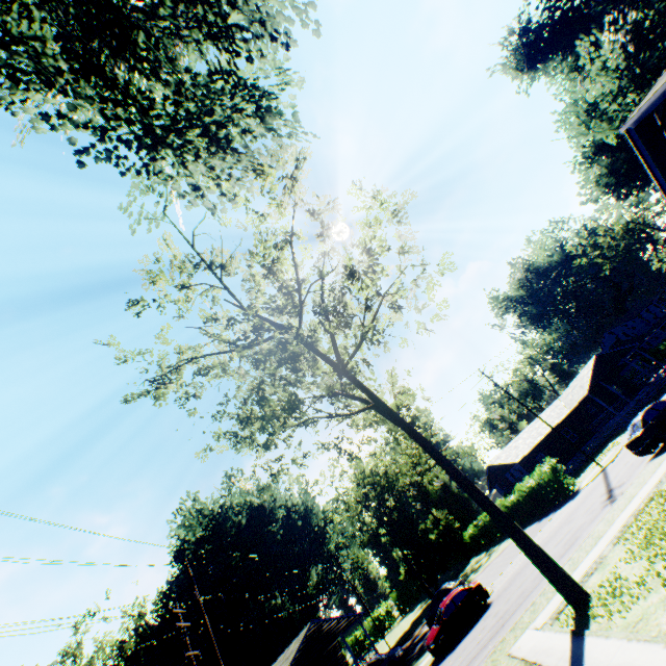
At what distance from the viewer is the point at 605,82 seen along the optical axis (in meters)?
16.9

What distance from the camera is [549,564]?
1133 cm

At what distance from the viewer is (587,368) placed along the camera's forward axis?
4066 centimetres

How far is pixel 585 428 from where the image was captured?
1588 inches

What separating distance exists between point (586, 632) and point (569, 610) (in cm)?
268

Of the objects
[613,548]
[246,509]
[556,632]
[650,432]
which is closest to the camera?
[556,632]

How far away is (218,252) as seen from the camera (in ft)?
51.3

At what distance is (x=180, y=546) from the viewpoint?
5291 cm

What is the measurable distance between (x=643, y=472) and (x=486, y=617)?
11.3 metres

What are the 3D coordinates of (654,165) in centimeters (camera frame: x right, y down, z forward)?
(743, -387, 771)

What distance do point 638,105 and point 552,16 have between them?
20.6 m

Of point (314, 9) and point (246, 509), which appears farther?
point (246, 509)

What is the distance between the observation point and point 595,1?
16047mm

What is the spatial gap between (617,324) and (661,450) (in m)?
63.1

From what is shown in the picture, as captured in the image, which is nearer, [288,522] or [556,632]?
[556,632]

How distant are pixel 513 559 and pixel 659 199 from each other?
58475mm

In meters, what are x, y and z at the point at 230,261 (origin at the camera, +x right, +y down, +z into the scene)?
(-4.43, -3.08, 14.39)

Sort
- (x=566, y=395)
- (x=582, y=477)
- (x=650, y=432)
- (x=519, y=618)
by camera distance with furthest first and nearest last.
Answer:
(x=566, y=395), (x=582, y=477), (x=650, y=432), (x=519, y=618)

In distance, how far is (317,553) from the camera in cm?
6000

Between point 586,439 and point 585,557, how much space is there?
1293 inches

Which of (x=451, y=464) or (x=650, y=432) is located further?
(x=650, y=432)

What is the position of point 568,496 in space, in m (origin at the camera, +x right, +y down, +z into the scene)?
(20.02, 13.92, 28.28)

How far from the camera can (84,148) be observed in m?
10.5
